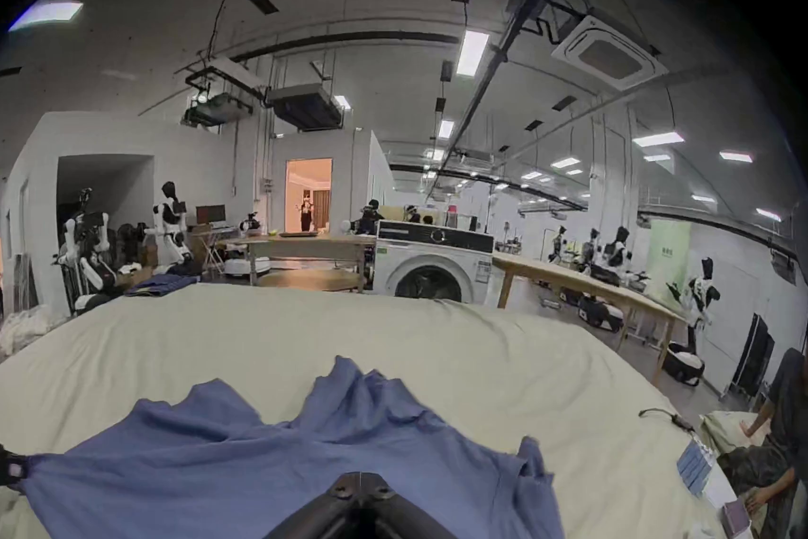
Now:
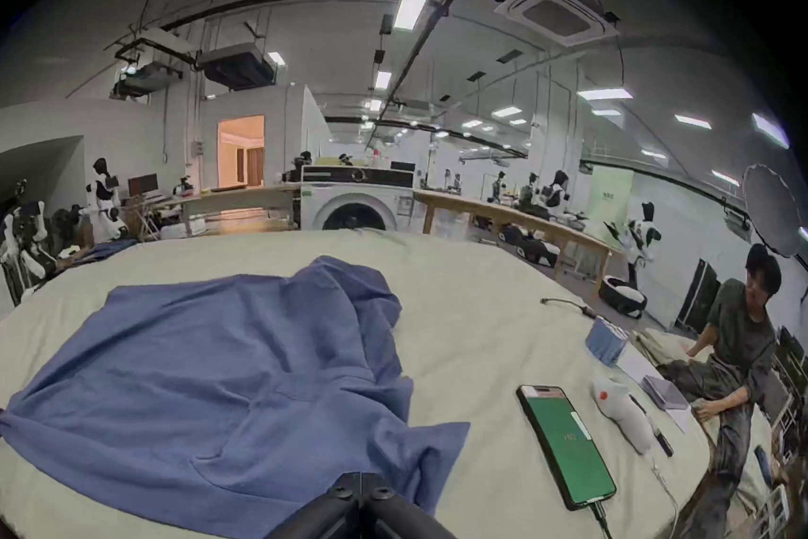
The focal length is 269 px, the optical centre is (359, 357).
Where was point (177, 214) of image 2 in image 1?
[243, 251]
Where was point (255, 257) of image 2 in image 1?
[332, 335]
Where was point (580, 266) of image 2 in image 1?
[641, 329]
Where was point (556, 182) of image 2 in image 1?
[618, 240]
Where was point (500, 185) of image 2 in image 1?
[561, 241]
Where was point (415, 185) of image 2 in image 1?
[493, 250]
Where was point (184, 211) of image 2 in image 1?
[250, 250]
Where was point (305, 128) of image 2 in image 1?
[371, 175]
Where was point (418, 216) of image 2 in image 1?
[495, 284]
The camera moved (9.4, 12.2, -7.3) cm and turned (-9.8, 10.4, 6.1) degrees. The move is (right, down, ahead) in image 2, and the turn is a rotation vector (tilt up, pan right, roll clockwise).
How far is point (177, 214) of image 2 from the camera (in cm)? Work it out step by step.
In image 1: (243, 251)
Lens distortion: too large to triangulate
Depth ≈ 278.2 cm
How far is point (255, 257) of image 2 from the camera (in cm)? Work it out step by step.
In image 1: (332, 335)
Lens distortion: too large to triangulate
Depth ≈ 63.6 cm
